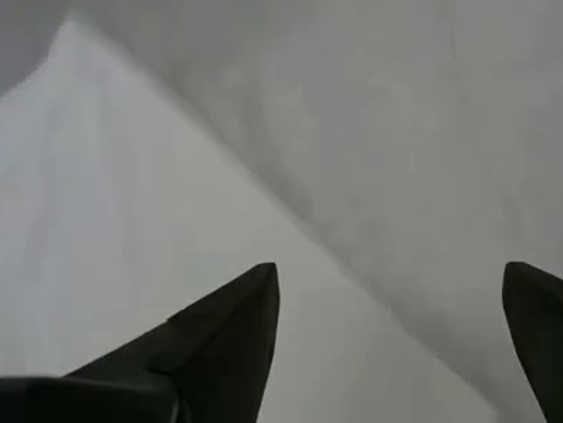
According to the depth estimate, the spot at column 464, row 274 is 162 mm from the camera.
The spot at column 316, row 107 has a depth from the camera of 214 mm.
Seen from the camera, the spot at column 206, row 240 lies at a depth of 209 mm.
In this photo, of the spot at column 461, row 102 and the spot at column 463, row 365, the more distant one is the spot at column 461, row 102.
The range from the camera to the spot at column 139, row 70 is 266 mm.
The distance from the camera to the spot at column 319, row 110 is 213 mm.
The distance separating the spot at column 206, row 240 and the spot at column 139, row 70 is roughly 116 mm.
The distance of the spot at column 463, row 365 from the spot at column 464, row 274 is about 32 mm.
